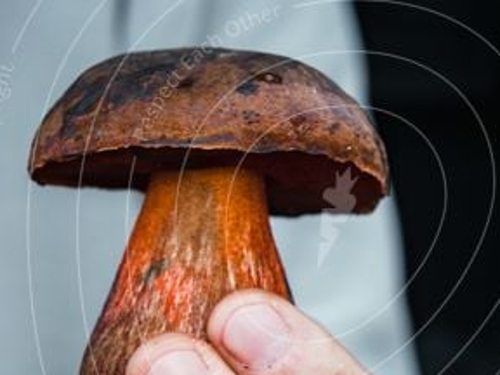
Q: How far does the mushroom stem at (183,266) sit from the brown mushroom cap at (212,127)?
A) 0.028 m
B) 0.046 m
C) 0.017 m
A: B) 0.046 m
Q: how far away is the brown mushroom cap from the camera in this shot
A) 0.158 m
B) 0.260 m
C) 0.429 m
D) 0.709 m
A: C) 0.429 m
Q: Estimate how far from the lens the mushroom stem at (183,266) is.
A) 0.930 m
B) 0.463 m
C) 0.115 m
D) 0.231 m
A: B) 0.463 m
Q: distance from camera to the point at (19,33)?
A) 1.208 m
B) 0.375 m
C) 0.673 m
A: C) 0.673 m
